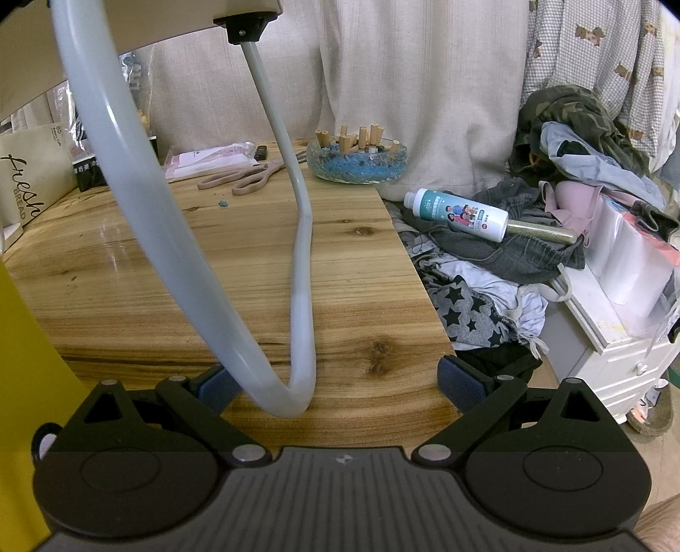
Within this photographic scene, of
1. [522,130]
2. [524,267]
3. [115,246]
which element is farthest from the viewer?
[522,130]

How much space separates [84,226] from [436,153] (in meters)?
0.621

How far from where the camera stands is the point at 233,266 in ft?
0.801

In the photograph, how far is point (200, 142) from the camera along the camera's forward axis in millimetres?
578

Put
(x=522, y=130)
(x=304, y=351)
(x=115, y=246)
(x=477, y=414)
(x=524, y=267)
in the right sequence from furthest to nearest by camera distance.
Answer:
(x=522, y=130) → (x=524, y=267) → (x=115, y=246) → (x=304, y=351) → (x=477, y=414)

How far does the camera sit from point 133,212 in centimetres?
5.7

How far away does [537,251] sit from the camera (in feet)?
1.308

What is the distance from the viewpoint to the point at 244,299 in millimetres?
212

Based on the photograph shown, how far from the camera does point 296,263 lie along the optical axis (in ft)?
0.760

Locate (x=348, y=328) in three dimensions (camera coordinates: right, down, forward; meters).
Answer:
(0.005, 0.024, 0.191)

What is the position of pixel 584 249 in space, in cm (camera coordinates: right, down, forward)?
(43.5, -6.9, 43.6)

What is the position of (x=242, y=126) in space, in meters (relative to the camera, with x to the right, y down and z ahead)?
(-0.203, -0.334, 0.571)

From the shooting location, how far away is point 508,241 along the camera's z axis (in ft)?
1.362

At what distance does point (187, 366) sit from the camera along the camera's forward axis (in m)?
0.164

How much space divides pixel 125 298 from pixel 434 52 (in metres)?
0.613

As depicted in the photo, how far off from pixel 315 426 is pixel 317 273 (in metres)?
0.123

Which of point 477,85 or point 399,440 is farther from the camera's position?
point 477,85

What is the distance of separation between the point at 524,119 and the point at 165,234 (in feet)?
2.359

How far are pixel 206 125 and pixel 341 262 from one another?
52.8 centimetres

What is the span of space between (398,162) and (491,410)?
1.202ft

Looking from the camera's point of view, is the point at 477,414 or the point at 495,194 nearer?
the point at 477,414

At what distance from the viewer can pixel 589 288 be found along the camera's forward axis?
1.269ft

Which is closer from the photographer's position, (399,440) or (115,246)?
(399,440)
